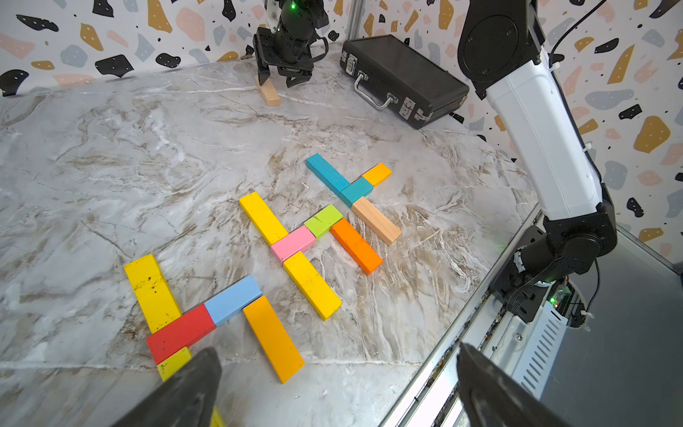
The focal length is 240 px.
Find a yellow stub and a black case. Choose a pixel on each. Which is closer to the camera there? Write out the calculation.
Yellow stub: at (300, 269), depth ~ 32.3 cm
Black case: at (430, 94), depth ~ 55.1 cm
Compare the depths: 32.3 < 55.1
Closer: yellow stub
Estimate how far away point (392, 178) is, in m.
0.478
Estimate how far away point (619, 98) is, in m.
0.472
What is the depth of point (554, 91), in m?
0.264
